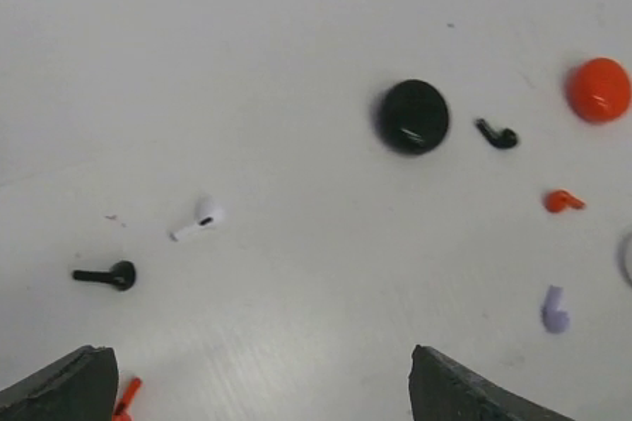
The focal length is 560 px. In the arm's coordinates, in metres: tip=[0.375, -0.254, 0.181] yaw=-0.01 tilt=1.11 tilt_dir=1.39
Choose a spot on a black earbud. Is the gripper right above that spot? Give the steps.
Black earbud: at (119, 277)
Spot straight below the gripper: (170, 380)
Gap right in the image ≈ -0.031 m
Gap up in the image ≈ 0.053 m
Image right, in the arm's axes = (cos(yaw), sin(yaw)) = (cos(-0.01), sin(-0.01)) = (1.000, -0.010)
Image up, in the arm's axes = (-sin(yaw), cos(yaw)) = (0.010, 1.000)
Move = gap right × image right + gap up × image up = -0.031 × (1.000, -0.010) + 0.053 × (0.010, 1.000) = (-0.030, 0.053) m
Target = tip + move = (0.375, -0.254) + (-0.030, 0.053) = (0.345, -0.201) m
Distance to move = √((-0.030)² + 0.053²) = 0.061 m
Lined up (within 0.02 m)? 0.061 ≥ 0.02, so no
